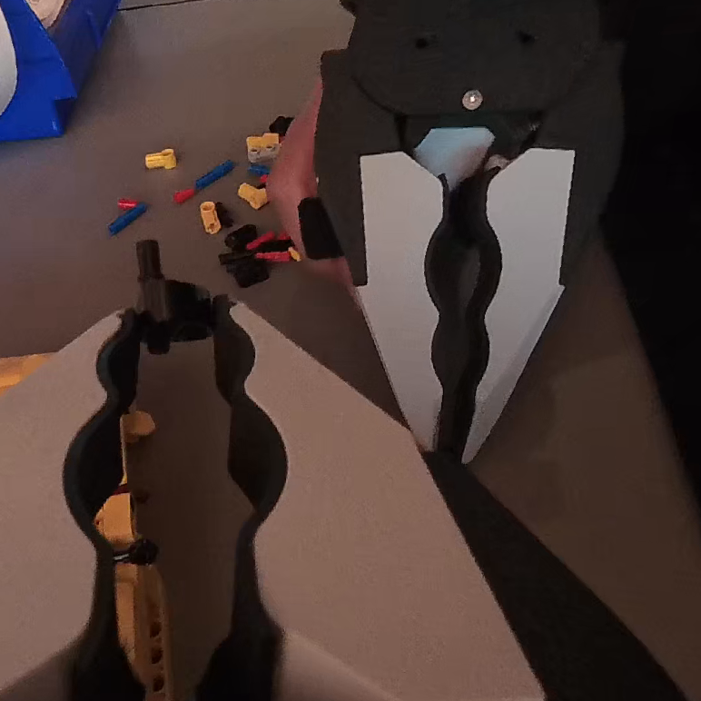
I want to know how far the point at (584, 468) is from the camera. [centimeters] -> Close to 25.9 cm.
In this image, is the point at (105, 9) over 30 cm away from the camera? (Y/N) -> Y
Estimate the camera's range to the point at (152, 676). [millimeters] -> It's roughly 194 mm from the lens.
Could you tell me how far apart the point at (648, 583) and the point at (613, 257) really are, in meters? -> Somewhere around 0.144 m.
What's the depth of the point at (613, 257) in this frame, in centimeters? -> About 33.0 cm.
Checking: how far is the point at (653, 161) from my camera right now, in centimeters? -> It's about 34.5 cm away.
